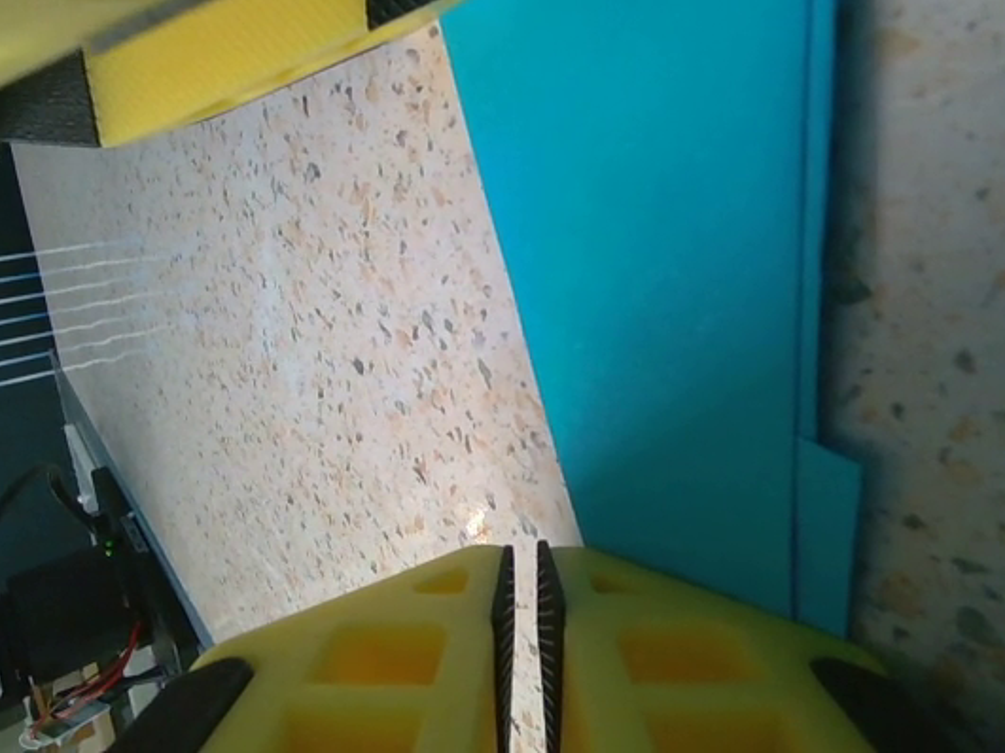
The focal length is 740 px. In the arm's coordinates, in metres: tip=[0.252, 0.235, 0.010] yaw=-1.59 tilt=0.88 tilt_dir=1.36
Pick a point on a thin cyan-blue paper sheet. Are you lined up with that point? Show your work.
Thin cyan-blue paper sheet: pixel (642, 70)
Where the gripper would land if lowered straight down: (575, 555)
Offset right in the picture ~ 0.012 m
Offset up in the picture ~ 0.061 m
Picture right, in the arm's axes = (cos(yaw), sin(yaw)) = (cos(-1.59), sin(-1.59)) = (-0.019, -1.000)
Picture up, in the arm's axes = (-sin(yaw), cos(yaw)) = (1.000, -0.019)
Move = offset right * picture right + offset up * picture up = 0.012 * (-0.019, -1.000) + 0.061 * (1.000, -0.019) = (0.061, -0.013) m
Target = tip + move = (0.252, 0.235) + (0.061, -0.013) = (0.313, 0.222) m
Length of the move = sqrt(0.061**2 + (-0.013)**2) = 0.062 m
Lined up (within 0.02 m)? 0.062 >= 0.02, so no
